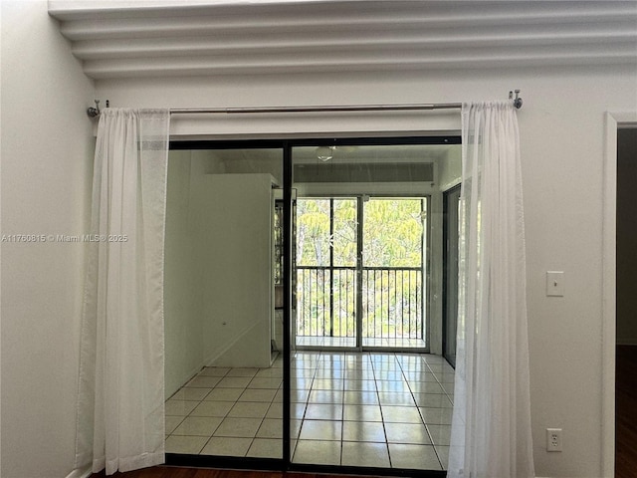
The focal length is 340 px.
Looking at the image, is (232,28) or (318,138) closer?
(232,28)

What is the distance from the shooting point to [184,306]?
2.21 metres

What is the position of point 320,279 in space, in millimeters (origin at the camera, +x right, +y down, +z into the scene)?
(15, 250, 2107)

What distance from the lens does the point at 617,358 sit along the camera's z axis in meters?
4.10

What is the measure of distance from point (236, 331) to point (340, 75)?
5.43ft

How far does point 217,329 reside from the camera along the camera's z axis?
7.19ft

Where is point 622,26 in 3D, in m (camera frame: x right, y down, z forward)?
(1.44, -1.01, 1.61)

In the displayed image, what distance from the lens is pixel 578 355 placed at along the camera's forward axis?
5.96 ft

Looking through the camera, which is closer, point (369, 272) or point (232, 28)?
point (232, 28)

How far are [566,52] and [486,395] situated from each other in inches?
70.1

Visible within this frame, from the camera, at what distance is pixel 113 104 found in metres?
1.95

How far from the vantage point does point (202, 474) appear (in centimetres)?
198

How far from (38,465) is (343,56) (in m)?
2.52

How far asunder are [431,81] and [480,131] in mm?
386

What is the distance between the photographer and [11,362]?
1486mm

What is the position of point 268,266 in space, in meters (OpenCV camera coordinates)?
(-0.32, 0.17, 2.13)

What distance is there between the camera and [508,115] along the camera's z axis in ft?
5.74

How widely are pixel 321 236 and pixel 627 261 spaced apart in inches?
200

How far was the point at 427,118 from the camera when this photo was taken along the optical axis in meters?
1.86

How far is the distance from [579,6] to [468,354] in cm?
171
